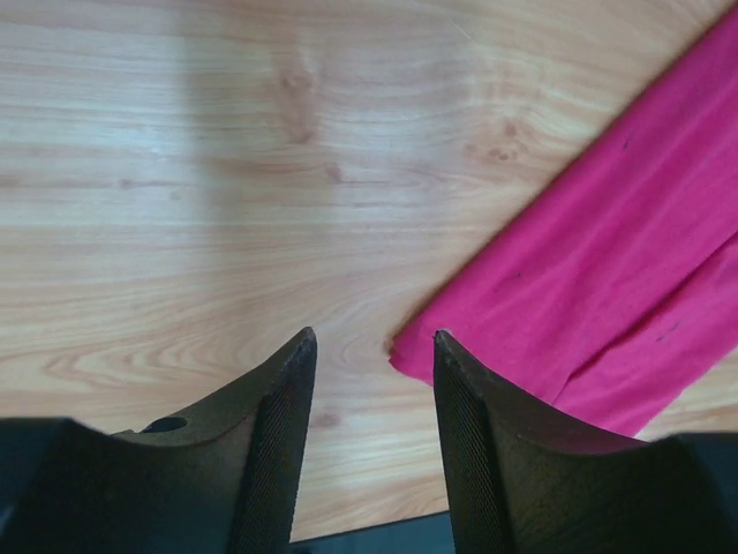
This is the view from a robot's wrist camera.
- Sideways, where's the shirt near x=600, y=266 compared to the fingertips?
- 4.8 in right
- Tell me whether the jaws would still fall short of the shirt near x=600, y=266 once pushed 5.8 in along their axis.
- nope
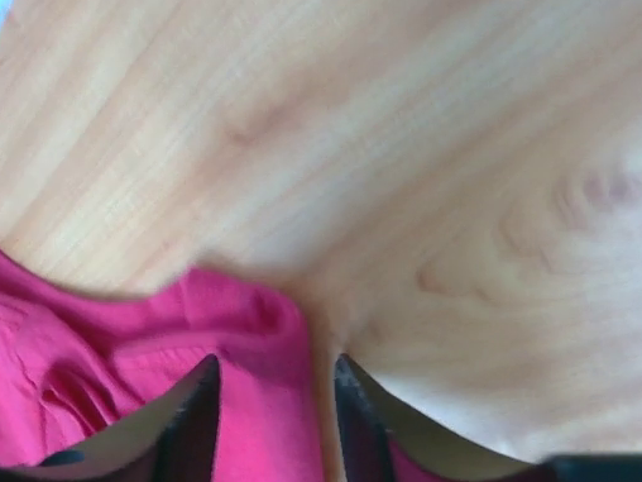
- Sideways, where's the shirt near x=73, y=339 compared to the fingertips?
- 3.2 in left
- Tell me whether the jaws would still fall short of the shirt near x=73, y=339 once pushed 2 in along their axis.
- nope
